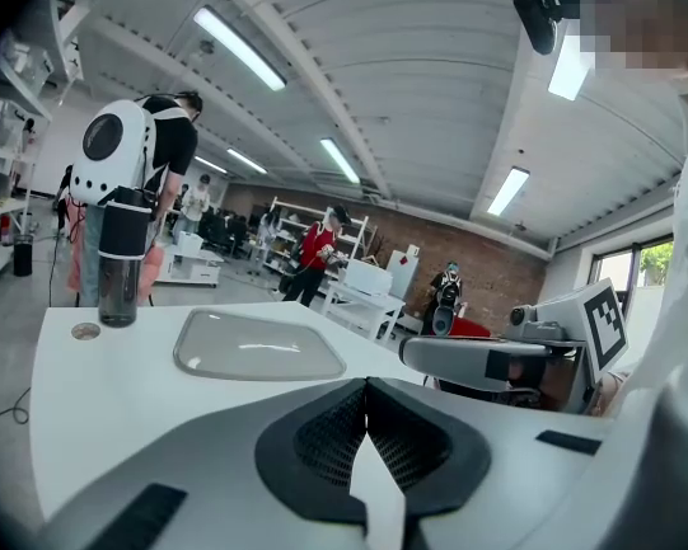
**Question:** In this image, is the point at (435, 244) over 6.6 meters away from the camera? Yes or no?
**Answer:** No

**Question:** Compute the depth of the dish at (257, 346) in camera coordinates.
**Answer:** About 0.42 meters

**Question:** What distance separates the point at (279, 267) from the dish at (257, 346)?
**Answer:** About 4.75 meters

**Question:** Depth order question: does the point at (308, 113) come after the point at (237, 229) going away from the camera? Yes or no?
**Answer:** No

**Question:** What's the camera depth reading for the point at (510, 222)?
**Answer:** About 2.92 meters

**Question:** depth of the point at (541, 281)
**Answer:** About 2.79 meters

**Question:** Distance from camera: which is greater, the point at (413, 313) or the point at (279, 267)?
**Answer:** The point at (279, 267)

